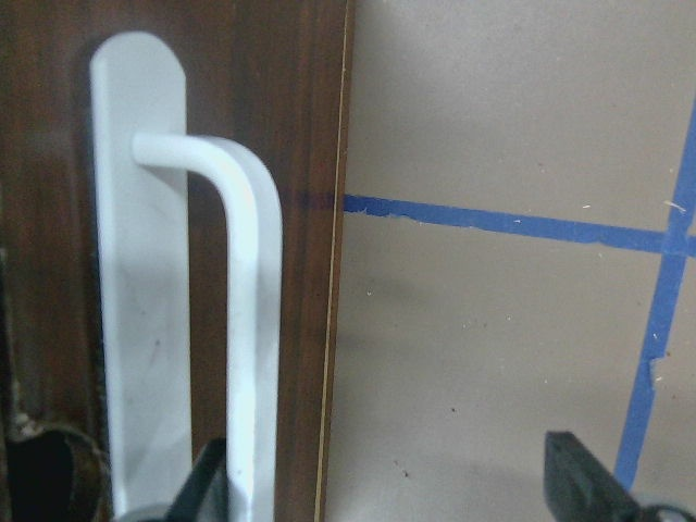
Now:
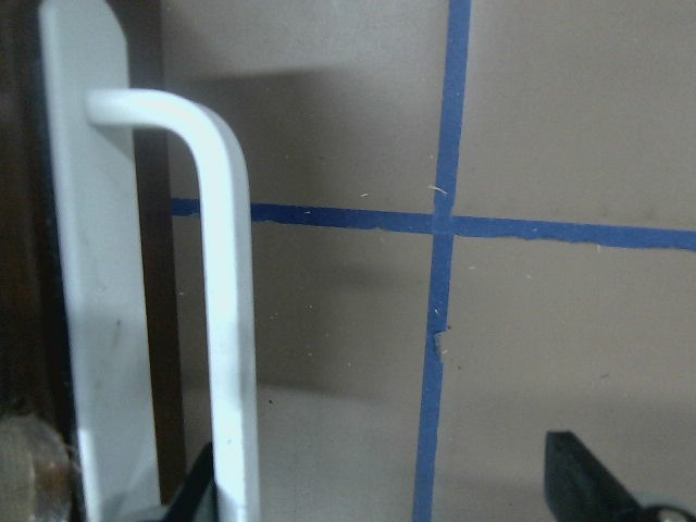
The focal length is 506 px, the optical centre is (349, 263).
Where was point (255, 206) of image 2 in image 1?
[458, 210]
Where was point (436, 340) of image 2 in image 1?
[651, 367]
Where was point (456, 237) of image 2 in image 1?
[689, 259]
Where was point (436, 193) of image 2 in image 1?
[672, 209]
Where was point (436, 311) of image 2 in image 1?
[655, 336]
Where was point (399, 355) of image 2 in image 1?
[605, 377]
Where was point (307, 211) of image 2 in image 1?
[516, 220]
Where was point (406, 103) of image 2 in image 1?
[647, 110]
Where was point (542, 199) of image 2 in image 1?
out of view
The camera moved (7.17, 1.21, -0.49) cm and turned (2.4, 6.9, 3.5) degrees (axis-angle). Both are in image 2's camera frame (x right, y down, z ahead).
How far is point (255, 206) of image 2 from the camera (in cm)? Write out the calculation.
Same point in image 1: (458, 210)
Lens distortion: small
Without the rotation = (458, 210) rotated by (-2.4, -6.9, -3.5) degrees = (393, 228)
Disparity in x = 393 - 255 = 138 px
Pixels from centre = 393 - 349 = 44 px
Depth = (focal length * move right - pixels from centre * move ahead) / disparity = (506 * 7.17 - 44 * (-0.49)) / 138 = (3628.02 - (-21.56)) / 138 = 3649.58 / 138 = 26.4 cm
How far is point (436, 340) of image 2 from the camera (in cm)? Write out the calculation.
Same point in image 1: (651, 367)
Lens distortion: small
Without the rotation = (651, 367) rotated by (-2.4, -6.9, -3.5) degrees = (582, 366)
Disparity in x = 582 - 436 = 146 px
Pixels from centre = 582 - 349 = 233 px
Depth = (focal length * move right - pixels from centre * move ahead) / disparity = (506 * 7.17 - 233 * (-0.49)) / 146 = (3628.02 - (-114.17)) / 146 = 3742.19 / 146 = 25.6 cm
